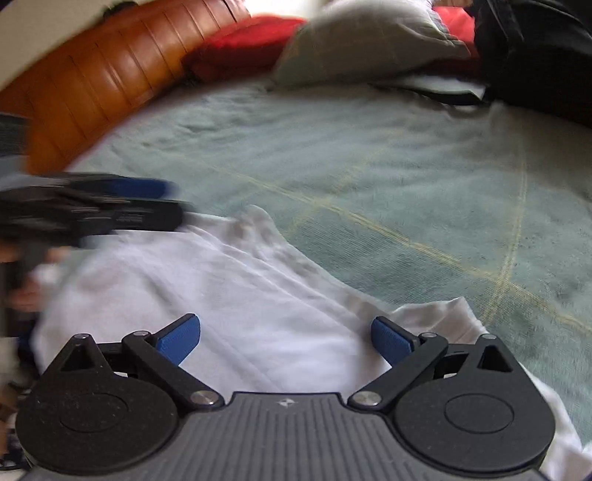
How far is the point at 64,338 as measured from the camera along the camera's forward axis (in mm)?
196

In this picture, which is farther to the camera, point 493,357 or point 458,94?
point 458,94

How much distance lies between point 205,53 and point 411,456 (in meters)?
1.124

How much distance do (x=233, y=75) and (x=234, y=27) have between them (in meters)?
0.301

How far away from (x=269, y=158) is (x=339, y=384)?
0.267m

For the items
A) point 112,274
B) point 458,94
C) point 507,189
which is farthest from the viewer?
point 458,94

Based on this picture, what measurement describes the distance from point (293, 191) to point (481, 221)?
0.546 feet

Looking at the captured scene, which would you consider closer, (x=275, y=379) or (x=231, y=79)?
(x=275, y=379)

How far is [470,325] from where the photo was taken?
11.8 cm

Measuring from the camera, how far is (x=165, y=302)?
19.2 cm

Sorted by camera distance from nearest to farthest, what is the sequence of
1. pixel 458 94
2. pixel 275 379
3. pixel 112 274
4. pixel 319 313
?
pixel 275 379, pixel 319 313, pixel 112 274, pixel 458 94

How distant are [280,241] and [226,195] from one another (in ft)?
0.347

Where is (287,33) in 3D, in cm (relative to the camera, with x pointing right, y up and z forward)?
(-0.1, 73.0, 69.3)

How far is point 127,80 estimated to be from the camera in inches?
34.24

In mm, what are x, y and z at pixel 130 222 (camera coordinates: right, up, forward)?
(-86, 17, 132)

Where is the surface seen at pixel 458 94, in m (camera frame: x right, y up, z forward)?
(0.258, 0.242, 0.303)

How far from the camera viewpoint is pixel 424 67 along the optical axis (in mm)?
391

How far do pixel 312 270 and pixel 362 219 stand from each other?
0.059 metres

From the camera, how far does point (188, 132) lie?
0.491 meters

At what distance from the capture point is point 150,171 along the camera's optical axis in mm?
401

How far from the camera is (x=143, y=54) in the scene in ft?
2.839

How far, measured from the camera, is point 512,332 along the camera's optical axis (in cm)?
11.2

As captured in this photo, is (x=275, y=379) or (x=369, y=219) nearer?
(x=275, y=379)
